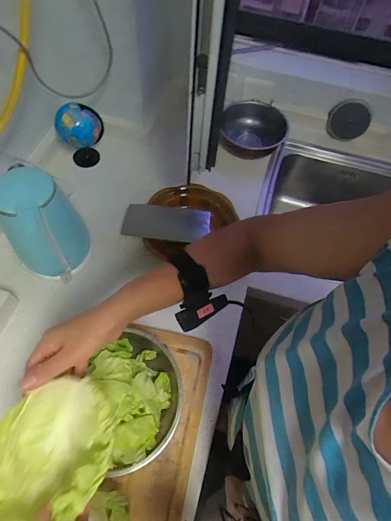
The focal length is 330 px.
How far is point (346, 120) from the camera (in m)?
0.918
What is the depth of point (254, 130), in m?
0.883
